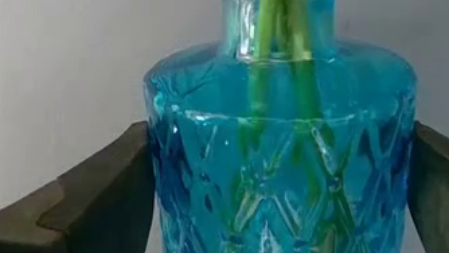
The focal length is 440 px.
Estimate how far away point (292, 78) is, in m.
0.088
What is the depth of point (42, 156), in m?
0.161
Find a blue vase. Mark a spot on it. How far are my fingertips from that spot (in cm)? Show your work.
Where the fingertips would meet: at (282, 143), depth ≈ 11.0 cm
Blue vase: at (281, 123), depth ≈ 8.0 cm
Forward = object depth - fingertip depth = 8.0 - 11.0 = -3.0 cm
Right of the fingertips ≈ -0.3 cm
Down from the fingertips ≈ -0.9 cm
Straight-line distance = sqrt(forward^2 + right^2 + down^2) = sqrt((-3.0)^2 + (-0.3)^2 + (-0.9)^2) = 3.1 cm
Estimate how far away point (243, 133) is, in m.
0.081
